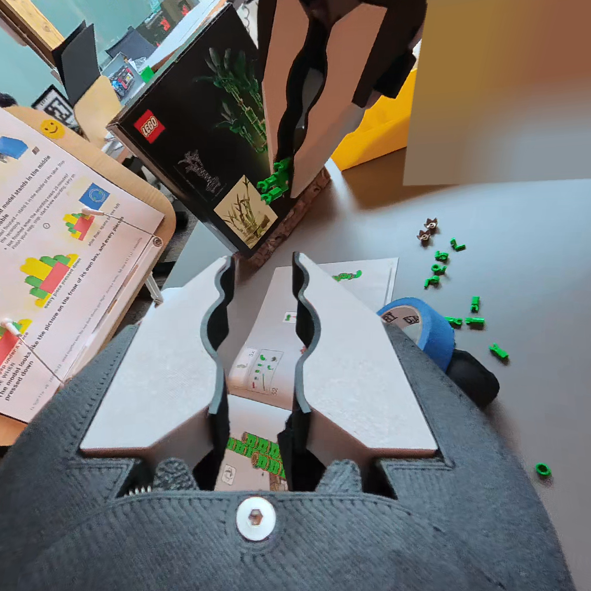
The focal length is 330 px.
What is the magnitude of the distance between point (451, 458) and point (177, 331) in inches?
2.71

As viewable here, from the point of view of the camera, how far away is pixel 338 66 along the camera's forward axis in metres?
0.172

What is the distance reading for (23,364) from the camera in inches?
12.54

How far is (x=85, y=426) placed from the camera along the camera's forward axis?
0.212 ft

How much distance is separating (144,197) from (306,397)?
0.437m

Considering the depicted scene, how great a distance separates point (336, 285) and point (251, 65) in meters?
0.398

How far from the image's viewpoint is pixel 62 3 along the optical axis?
3463 mm

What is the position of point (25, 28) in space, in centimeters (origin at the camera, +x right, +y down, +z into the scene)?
(-192.7, -190.3, 214.9)

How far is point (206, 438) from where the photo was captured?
0.072 m

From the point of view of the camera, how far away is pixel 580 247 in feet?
1.006

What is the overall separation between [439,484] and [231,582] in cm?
3.8

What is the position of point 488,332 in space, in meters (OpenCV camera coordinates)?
(0.165, 0.032, 0.304)

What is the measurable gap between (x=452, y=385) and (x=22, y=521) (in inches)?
3.41

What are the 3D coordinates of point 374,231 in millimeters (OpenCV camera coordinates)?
(98, -83, 433)

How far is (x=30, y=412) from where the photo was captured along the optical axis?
1.024 ft

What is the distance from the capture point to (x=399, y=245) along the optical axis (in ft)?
1.314

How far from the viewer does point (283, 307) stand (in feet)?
1.437
